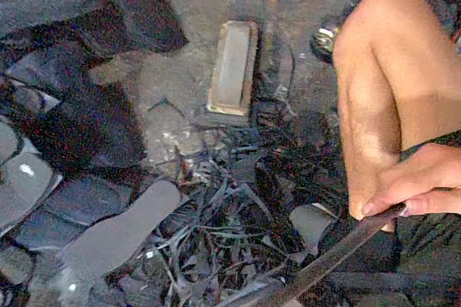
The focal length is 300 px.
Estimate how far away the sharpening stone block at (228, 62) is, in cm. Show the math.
Edges: (239, 21), (226, 115)
True size ≈ 21.0 cm
Apparent size = sqrt((239 - 226)^2 + (115 - 21)^2) = 95 px
Depth = focal length * true size / apparent size = 300 * 21.0 / 95 = 66.3 cm
